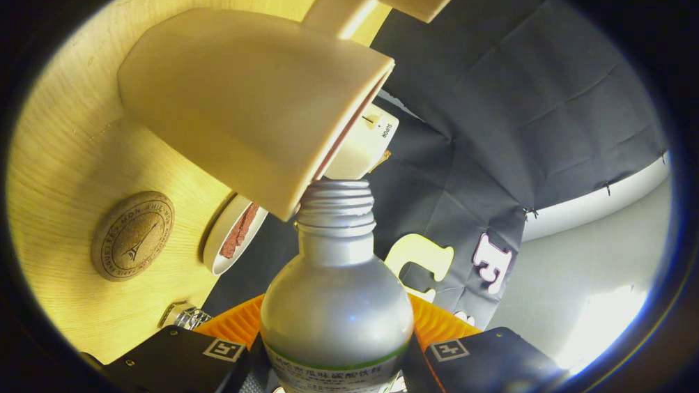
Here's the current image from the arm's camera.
When you look at this photo, can you tell me which of the two, the cream-coloured plastic cup at (249, 98) or the surface at (393, 259), is positioned farther away from the camera that took it?
the surface at (393, 259)
Depth of the surface at (458, 162) from the viewer?
1006 mm
Which is nearer to the camera, would you say: the surface at (226, 249) or the surface at (265, 97)?
the surface at (265, 97)
Based on this photo, what's the distance between the surface at (458, 162) and the cream-coloured plastic cup at (249, 98)?
1117 mm
Camera distance of the surface at (418, 339)?
76 mm
